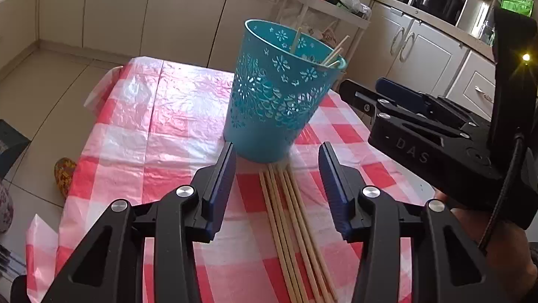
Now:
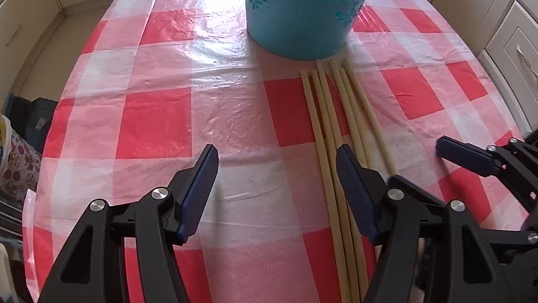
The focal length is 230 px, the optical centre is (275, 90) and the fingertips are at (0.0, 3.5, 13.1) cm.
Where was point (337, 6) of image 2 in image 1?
[286, 134]
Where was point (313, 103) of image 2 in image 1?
[266, 190]
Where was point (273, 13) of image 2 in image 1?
[247, 134]
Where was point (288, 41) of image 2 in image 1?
[253, 151]
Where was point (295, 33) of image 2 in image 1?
[258, 147]
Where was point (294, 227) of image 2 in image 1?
[257, 255]
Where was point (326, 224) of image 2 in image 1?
[276, 256]
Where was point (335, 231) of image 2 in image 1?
[281, 260]
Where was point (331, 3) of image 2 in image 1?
[283, 132]
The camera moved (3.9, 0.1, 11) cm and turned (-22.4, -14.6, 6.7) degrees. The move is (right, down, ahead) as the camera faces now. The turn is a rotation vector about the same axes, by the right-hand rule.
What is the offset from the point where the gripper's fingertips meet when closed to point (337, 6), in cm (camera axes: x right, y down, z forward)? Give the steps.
Same point in image 1: (286, 134)
Lens distortion: too large to triangulate
Depth by eye: about 15.2 cm
Right of the camera: about 4.4 cm
Down from the camera: about -6.0 cm
From the fingertips = (right, down, depth) - fingertips = (4.4, -6.0, 15.2) - (0.0, 3.5, 13.1) = (4.4, -9.5, 2.1) cm
Between the fingers? no
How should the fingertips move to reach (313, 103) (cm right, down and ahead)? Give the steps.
Same point in image 1: (266, 190)
Lens distortion: small
Without the rotation = (266, 190) rotated by (22.4, 14.6, -6.7) degrees = (330, 92)
Parallax in x = 330 - 313 = 17 px
Pixels from centre = 330 - 275 = 55 px
Depth = (focal length * move right - pixels from centre * move ahead) / parallax = (230 * 3.9 - 55 * 11) / 17 = (897 - 605) / 17 = 292 / 17 = 17.2 cm
Right of the camera = (x - centre x) * depth / focal length = (313 - 275) * 17.2 / 230 = 2.8 cm
Down from the camera = (y - centre y) * depth / focal length = (103 - 90) * 17.2 / 230 = 1.0 cm
From the fingertips = (right, down, depth) - fingertips = (2.8, 1.0, 17.2) - (0.0, 3.5, 13.1) = (2.8, -2.5, 4.1) cm
Between the fingers? no
